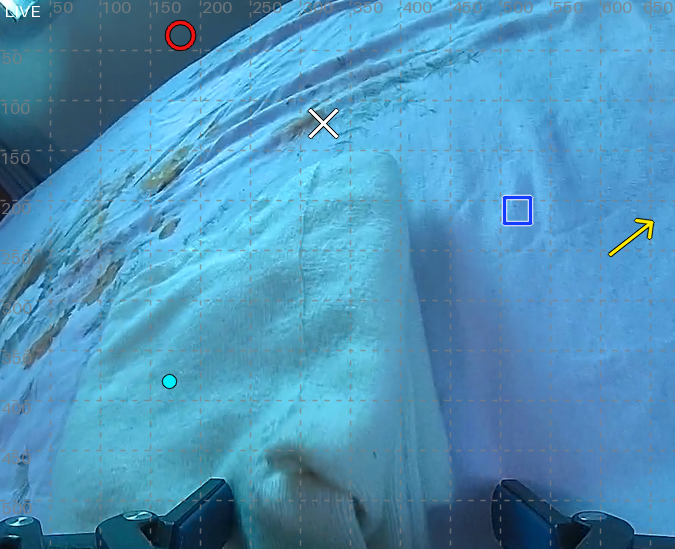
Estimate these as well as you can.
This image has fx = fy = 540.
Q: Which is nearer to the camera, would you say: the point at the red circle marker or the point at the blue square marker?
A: the point at the blue square marker
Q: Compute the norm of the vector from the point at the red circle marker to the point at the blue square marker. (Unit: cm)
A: 172.4 cm
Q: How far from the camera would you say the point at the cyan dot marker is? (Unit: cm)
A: 18.8 cm
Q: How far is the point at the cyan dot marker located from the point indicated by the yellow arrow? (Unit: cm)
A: 18.3 cm
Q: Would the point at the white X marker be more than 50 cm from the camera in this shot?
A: no
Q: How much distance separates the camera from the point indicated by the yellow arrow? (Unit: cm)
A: 16.7 cm
